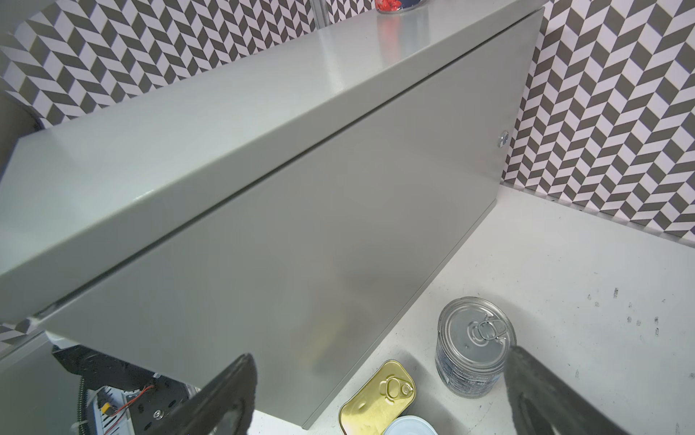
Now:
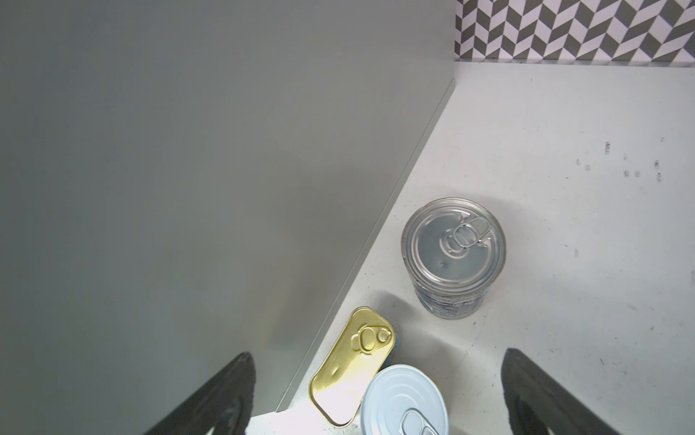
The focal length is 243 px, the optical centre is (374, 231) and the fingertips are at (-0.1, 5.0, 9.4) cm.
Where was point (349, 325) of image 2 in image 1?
[379, 372]
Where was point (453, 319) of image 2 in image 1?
[463, 397]
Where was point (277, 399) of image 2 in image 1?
[306, 416]
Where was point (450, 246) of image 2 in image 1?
[475, 334]
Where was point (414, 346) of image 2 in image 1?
[426, 409]
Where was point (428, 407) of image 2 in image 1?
out of view
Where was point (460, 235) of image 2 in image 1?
[483, 329]
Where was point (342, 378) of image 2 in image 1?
[366, 413]
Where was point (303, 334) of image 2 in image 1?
[338, 367]
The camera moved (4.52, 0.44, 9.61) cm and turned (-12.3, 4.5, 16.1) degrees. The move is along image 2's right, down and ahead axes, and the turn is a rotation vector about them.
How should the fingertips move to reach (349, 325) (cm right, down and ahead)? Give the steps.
In image 1: (379, 372)
Lens distortion: small, but non-square pixels can throw off triangulation
Estimated depth ≈ 26.2 cm
Right of the camera ≈ -2.8 cm
Down from the camera ≈ 9.6 cm
From the fingertips = (right, down, depth) - fingertips = (-2.8, 9.6, 26.2) - (-0.1, 5.0, 9.4) = (-2.7, 4.6, 16.8) cm
Is that point where the fingertips would close? no
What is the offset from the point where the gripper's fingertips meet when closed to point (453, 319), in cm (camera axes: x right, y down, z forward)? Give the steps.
In image 1: (463, 397)
Lens distortion: small, but non-square pixels can throw off triangulation
Estimated depth ≈ 27.4 cm
Right of the camera ≈ 8.7 cm
Down from the camera ≈ 9.3 cm
From the fingertips = (right, down, depth) - fingertips = (8.7, 9.3, 27.4) - (-0.1, 5.0, 9.4) = (8.8, 4.3, 18.0) cm
Is that point where the fingertips would close? no
